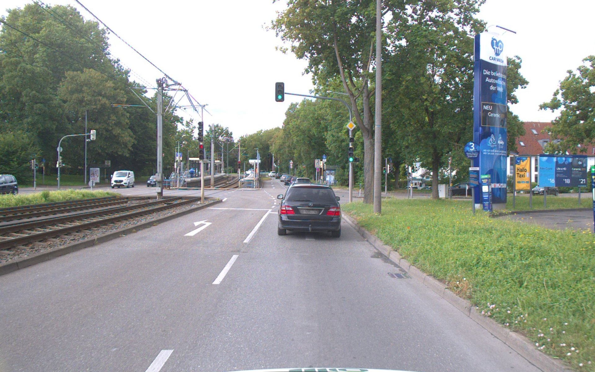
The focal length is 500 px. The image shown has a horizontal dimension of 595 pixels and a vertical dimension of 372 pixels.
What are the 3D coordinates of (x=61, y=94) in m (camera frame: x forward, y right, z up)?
(78.00, -37.58, 13.13)

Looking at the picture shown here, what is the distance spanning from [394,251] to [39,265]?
6766mm

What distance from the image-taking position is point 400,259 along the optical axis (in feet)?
32.6

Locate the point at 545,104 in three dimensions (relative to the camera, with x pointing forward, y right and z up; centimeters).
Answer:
(3533, 1714, 529)

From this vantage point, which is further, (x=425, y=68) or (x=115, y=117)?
(x=115, y=117)

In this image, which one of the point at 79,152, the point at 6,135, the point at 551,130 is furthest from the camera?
the point at 79,152

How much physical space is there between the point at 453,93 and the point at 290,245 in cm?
1733

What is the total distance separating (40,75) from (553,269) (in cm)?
7070

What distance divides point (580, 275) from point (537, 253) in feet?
4.70

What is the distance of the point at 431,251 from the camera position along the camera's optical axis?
9214 mm

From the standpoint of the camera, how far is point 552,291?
5.66m

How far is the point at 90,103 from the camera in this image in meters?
71.0

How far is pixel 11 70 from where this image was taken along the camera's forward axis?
6289 centimetres

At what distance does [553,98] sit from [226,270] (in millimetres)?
33009

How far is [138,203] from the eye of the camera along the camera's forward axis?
27622 millimetres

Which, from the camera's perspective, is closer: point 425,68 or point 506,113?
point 425,68

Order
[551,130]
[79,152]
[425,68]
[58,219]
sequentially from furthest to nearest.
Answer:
1. [79,152]
2. [551,130]
3. [425,68]
4. [58,219]

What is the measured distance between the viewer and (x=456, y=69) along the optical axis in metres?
26.4

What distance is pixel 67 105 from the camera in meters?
71.8

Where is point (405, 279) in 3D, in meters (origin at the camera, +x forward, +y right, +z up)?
(8.24, 1.70, -1.52)

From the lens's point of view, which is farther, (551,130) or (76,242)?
(551,130)

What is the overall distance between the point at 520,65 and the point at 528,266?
2327 cm

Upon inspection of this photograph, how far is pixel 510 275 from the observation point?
248 inches
